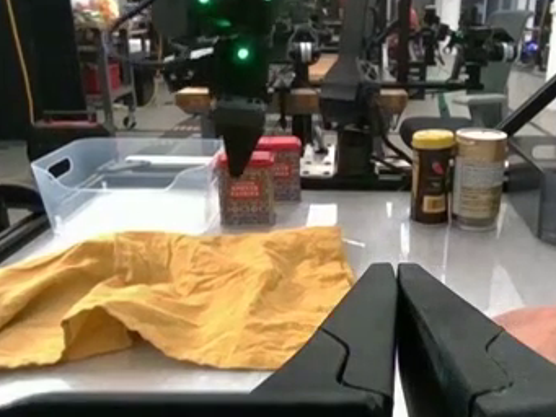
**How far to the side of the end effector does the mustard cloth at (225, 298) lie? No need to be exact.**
119 mm left.

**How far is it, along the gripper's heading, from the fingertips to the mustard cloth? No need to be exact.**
301 mm.

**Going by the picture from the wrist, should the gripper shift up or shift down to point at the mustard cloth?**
Down.

